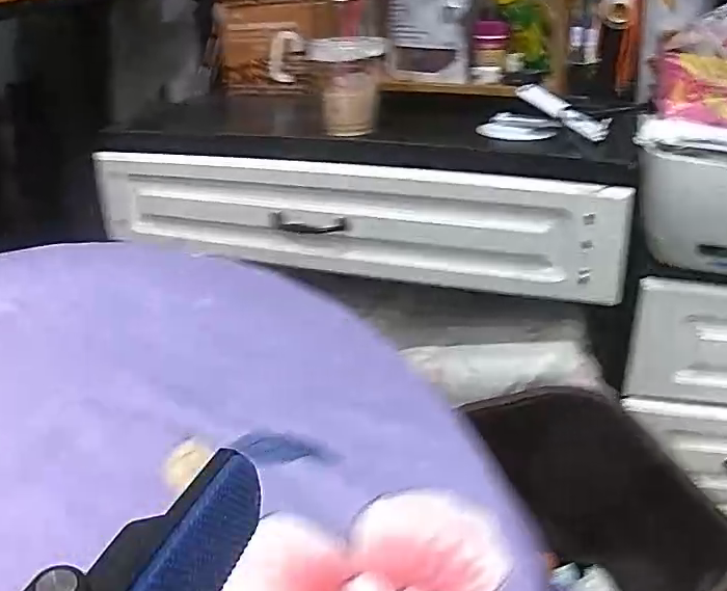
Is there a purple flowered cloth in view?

Yes

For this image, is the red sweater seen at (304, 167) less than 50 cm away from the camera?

Not found

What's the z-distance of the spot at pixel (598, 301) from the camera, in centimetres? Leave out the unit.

72

